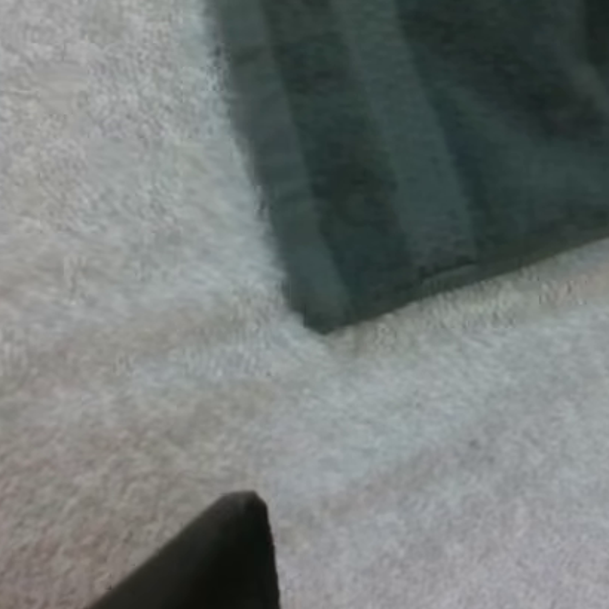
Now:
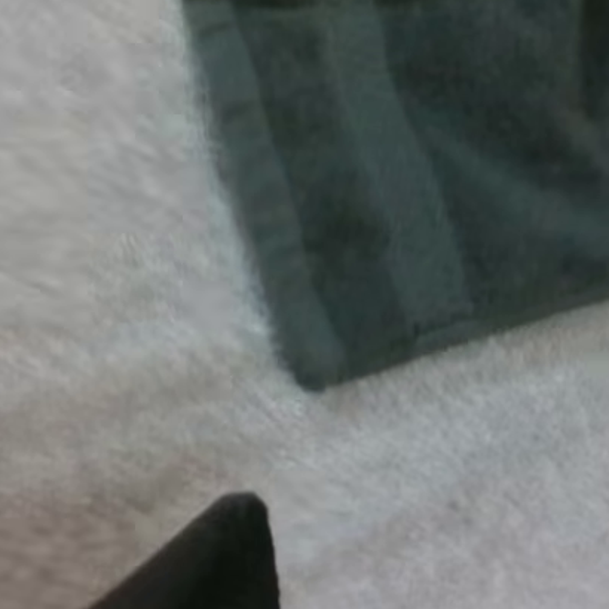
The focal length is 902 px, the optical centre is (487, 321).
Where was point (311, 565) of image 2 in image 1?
[338, 497]
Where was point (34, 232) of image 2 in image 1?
[64, 180]
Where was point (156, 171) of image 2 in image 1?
[178, 121]
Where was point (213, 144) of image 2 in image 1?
[232, 94]
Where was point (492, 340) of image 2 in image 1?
[506, 282]
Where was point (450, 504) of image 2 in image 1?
[472, 442]
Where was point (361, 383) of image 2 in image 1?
[380, 325]
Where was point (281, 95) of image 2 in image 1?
[297, 46]
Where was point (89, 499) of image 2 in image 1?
[128, 433]
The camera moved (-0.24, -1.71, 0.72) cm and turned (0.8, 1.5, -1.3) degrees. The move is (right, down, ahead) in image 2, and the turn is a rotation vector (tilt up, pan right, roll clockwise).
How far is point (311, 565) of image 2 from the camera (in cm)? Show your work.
Match in image 1: (338, 497)
Lens distortion: small
Corrected for the turn = (338, 497) rotated by (-0.8, -1.5, 1.3) degrees = (309, 507)
Disparity in y = 507 − 565 = -58 px
Pixels from centre = 507 − 321 = 186 px
Depth = (focal length × move down − pixels from centre × move ahead) ÷ disparity = (902 × (-1.71) − 186 × 0.72) ÷ (-58) = (-1542.42 − 133.92) ÷ (-58) = -1676.34 ÷ (-58) = 28.9 cm
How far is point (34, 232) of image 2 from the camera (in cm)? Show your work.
Match in image 1: (64, 180)
Lens distortion: small
Corrected for the turn = (64, 180) rotated by (-0.8, -1.5, 1.3) degrees = (39, 181)
Disparity in y = 181 − 232 = -51 px
Pixels from centre = 181 − 321 = -140 px
Depth = (focal length × move down − pixels from centre × move ahead) ÷ disparity = (902 × (-1.71) − (-140) × 0.72) ÷ (-51) = (-1542.42 − (-100.8)) ÷ (-51) = -1441.62 ÷ (-51) = 28.3 cm
